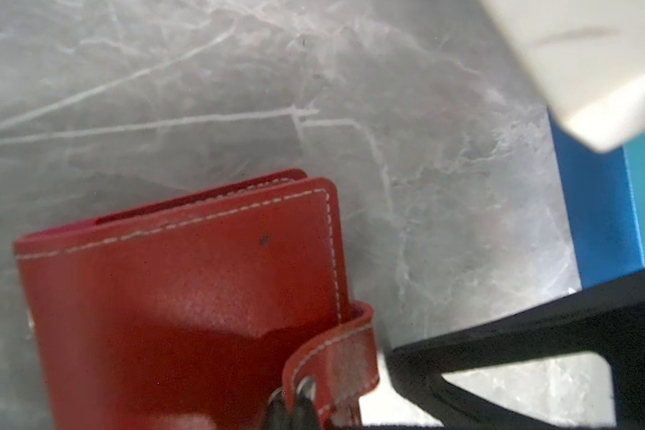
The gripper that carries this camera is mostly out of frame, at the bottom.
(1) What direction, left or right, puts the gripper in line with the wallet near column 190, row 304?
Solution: It's left for the wallet near column 190, row 304.
